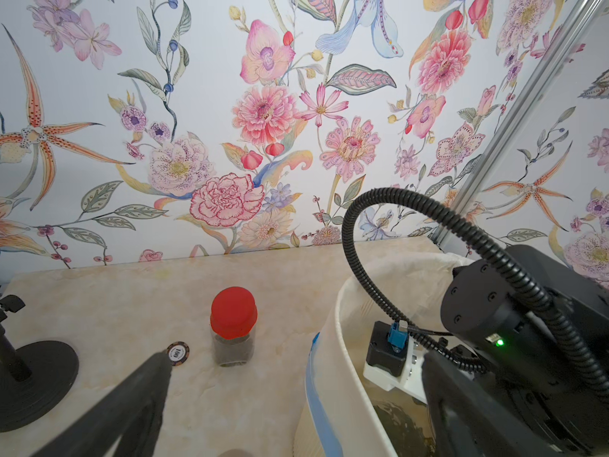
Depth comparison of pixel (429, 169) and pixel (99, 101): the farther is pixel (429, 169).
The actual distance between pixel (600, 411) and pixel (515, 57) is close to 29.7 inches.
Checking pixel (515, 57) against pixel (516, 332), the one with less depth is pixel (516, 332).
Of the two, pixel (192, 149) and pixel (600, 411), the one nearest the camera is pixel (600, 411).
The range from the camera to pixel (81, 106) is 14.8 inches.
